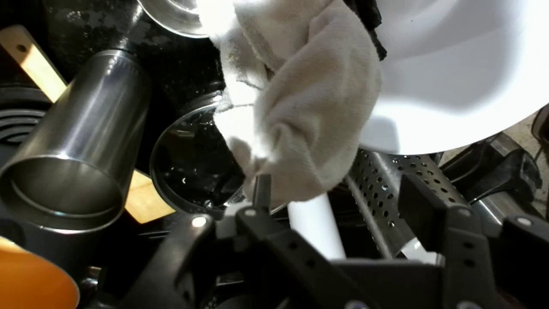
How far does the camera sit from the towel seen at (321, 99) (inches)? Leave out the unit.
7

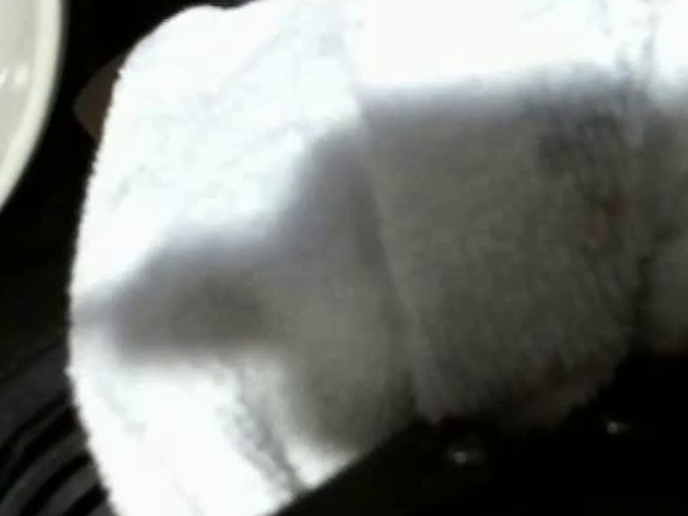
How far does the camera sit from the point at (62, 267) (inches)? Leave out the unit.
13

